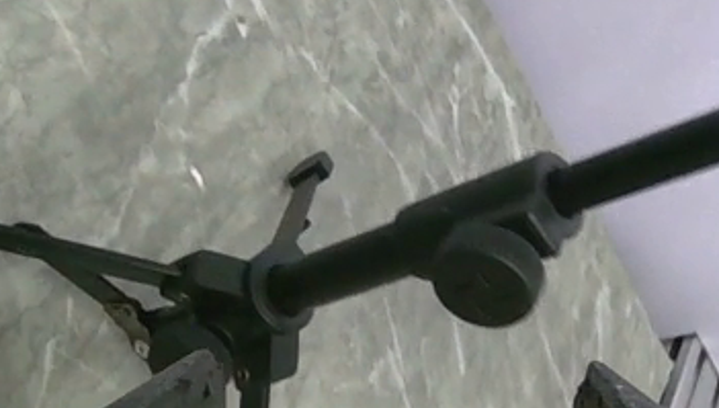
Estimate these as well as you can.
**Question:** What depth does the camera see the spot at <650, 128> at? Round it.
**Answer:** ~55 cm.

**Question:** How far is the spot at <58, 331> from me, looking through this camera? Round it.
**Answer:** ~27 cm.

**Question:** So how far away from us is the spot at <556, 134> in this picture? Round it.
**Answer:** ~58 cm.

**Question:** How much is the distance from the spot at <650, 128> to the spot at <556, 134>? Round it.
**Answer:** ~6 cm.

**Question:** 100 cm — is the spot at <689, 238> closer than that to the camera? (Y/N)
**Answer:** Y.

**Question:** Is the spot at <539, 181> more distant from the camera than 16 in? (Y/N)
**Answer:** N.

